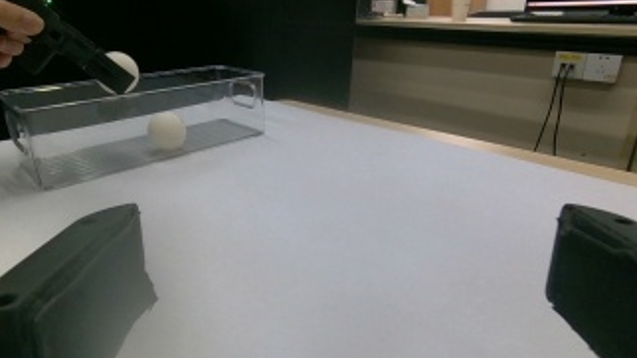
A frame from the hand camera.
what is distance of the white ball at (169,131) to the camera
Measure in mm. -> It's about 436 mm away.
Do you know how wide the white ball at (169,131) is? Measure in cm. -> The white ball at (169,131): about 3.6 cm.
